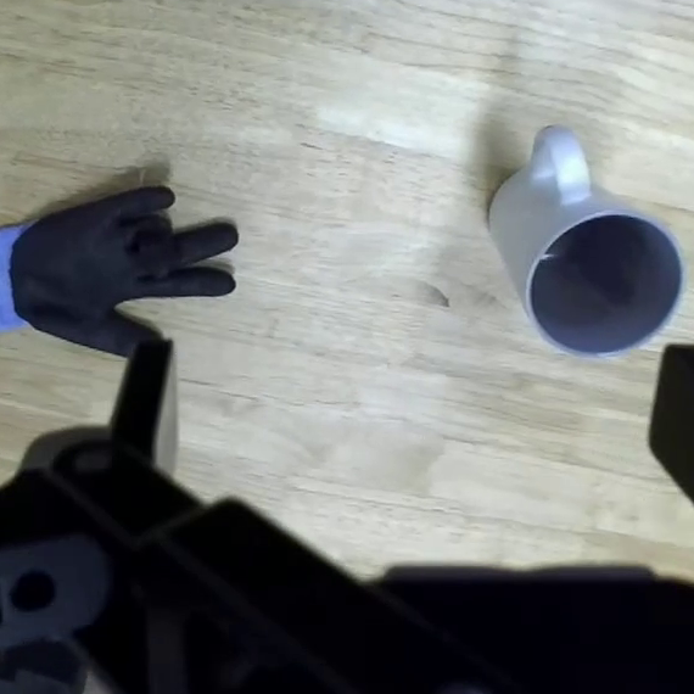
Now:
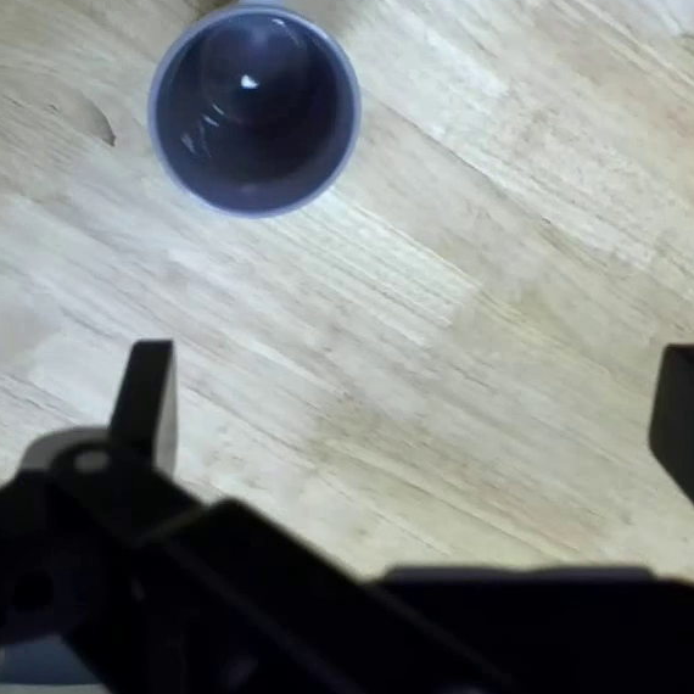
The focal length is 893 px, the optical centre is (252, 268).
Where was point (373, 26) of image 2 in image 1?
[625, 150]
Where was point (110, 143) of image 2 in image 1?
[445, 305]
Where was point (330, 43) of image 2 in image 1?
[647, 220]
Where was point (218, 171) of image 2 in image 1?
[571, 319]
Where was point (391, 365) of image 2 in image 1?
out of view
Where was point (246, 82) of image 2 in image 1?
hidden
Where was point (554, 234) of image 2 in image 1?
out of view
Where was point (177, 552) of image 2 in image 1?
on the gripper
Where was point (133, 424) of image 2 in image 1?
on the gripper
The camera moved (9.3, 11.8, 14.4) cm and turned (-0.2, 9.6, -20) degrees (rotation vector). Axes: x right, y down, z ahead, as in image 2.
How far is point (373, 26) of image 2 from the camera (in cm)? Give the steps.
In image 1: (625, 150)
Lens distortion: small
Corrected for the turn = (625, 150) rotated by (0.2, -9.6, 20) degrees = (479, 256)
Disparity in y = 256 − 26 = 230 px
Pixels from centre = 256 − 268 = -12 px
Depth = (focal length × move down − pixels from centre × move ahead) ÷ disparity = (893 × 11.8 − (-12) × 14.4) ÷ 230 = (10537.4 − (-172.8)) ÷ 230 = 10710.2 ÷ 230 = 46.6 cm
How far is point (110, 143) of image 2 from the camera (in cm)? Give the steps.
In image 1: (445, 305)
Lens distortion: small
Corrected for the turn = (445, 305) rotated by (0.2, -9.6, 20) degrees = (272, 338)
Disparity in y = 338 − 143 = 195 px
Pixels from centre = 338 − 268 = 70 px
Depth = (focal length × move down − pixels from centre × move ahead) ÷ disparity = (893 × 11.8 − 70 × 14.4) ÷ 195 = (10537.4 − 1008) ÷ 195 = 9529.4 ÷ 195 = 48.9 cm
